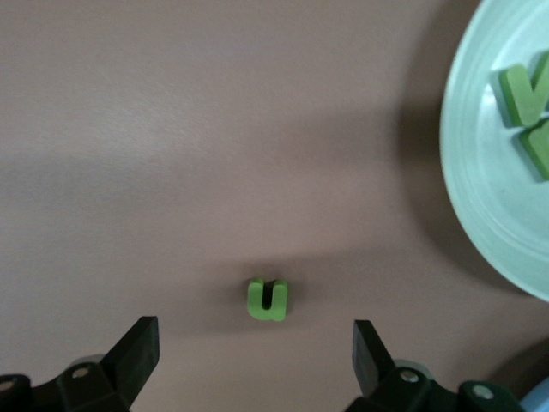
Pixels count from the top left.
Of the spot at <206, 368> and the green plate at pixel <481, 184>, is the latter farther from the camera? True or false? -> False.
